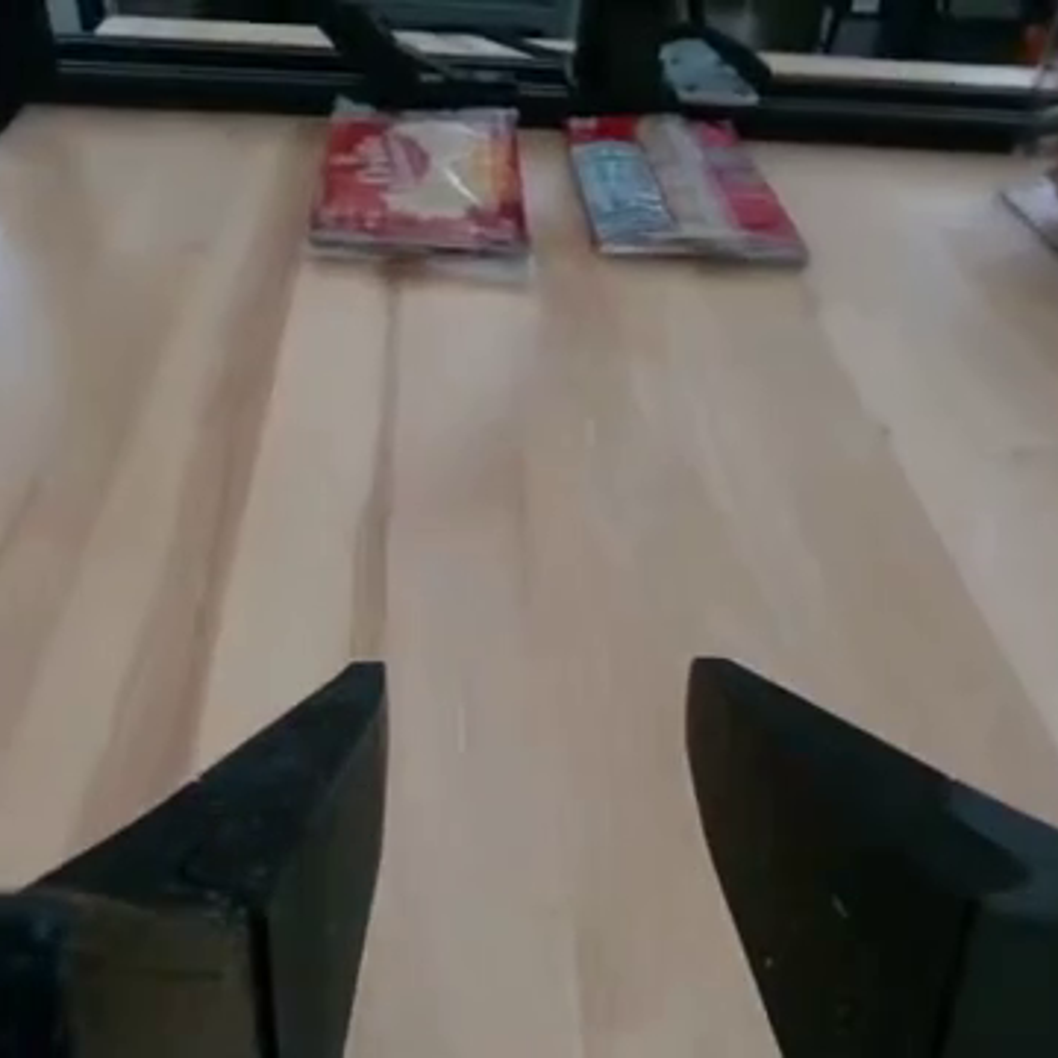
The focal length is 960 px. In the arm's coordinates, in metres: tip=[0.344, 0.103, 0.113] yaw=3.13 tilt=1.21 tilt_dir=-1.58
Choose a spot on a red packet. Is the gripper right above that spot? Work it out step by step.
Red packet: at (421, 171)
Where the gripper would land: below the picture
Gap right in the picture: about -0.025 m
Gap up in the picture: about 0.413 m
Picture right, in the arm's axes = (cos(yaw), sin(yaw)) = (cos(3.13), sin(3.13)) = (-1.000, 0.012)
Picture up, in the arm's axes = (-sin(yaw), cos(yaw)) = (-0.012, -1.000)
Move = gap right * picture right + gap up * picture up = -0.025 * (-1.000, 0.012) + 0.413 * (-0.012, -1.000) = (0.020, -0.413) m
New position = tip + move = (0.344, 0.103) + (0.020, -0.413) = (0.364, -0.310) m
Distance to move = sqrt(0.020^2 + (-0.413)^2) = 0.413 m
Lined up (within 0.02 m)? 0.413 >= 0.02, so no
